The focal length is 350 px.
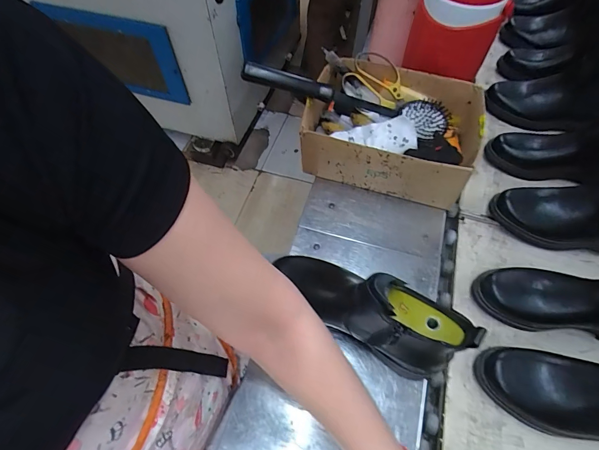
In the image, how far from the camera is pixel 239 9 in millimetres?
1269

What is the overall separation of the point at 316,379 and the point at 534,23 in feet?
3.009

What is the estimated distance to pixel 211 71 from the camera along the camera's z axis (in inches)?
49.17

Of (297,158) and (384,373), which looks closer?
(384,373)

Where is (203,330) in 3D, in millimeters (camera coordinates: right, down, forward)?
(-117, 128, 419)

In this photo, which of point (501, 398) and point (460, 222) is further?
point (460, 222)

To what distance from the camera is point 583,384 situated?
41.1 centimetres

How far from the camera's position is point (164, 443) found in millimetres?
357

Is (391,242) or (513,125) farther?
(513,125)

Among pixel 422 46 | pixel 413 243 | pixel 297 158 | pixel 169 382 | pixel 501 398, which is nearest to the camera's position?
pixel 169 382

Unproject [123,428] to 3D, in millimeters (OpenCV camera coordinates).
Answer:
(-162, 187, 318)

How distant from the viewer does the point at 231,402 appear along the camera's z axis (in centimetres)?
50.4

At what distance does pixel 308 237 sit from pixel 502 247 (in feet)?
1.065

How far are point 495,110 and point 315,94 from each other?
410 millimetres

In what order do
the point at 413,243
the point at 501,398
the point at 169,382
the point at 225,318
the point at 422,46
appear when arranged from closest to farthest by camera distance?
the point at 225,318
the point at 169,382
the point at 501,398
the point at 413,243
the point at 422,46

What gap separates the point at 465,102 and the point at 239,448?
65.0cm

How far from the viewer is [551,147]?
600 mm

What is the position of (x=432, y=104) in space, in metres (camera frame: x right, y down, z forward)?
(0.221, -0.199, 0.573)

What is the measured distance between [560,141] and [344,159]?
37.8cm

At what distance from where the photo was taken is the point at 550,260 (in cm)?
56.0

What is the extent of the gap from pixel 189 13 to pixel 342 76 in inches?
29.14

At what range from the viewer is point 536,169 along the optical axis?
62.3cm

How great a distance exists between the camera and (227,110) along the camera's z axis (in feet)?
4.535
